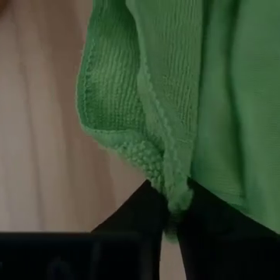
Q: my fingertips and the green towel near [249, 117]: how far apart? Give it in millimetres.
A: 74
